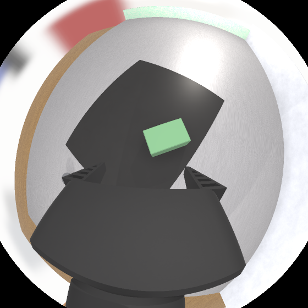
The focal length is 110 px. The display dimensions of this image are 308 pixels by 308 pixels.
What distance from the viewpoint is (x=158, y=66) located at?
0.998 ft

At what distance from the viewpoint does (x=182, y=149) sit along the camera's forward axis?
0.26 meters

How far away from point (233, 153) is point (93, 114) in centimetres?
43.1

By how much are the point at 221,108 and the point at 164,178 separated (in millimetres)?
265

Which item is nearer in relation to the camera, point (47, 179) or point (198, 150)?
point (198, 150)

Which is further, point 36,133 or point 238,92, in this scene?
point 36,133

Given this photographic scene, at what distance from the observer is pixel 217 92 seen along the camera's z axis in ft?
0.90

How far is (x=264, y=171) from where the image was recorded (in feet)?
0.74

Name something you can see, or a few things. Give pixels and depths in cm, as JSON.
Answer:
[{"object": "block", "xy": [166, 137], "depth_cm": 21.9}]

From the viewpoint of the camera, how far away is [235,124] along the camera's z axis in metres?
0.26

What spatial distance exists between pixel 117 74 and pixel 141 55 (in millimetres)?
139

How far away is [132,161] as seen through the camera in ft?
0.87

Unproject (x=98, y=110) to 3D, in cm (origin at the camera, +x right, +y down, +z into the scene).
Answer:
(-17.3, -13.7, 29.6)

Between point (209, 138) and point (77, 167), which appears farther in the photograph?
point (77, 167)

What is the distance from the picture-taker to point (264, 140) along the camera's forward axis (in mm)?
240

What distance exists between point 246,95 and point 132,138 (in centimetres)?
44.1

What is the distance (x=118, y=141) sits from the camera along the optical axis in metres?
0.28

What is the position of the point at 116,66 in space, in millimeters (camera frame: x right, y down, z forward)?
(-152, -353, 326)
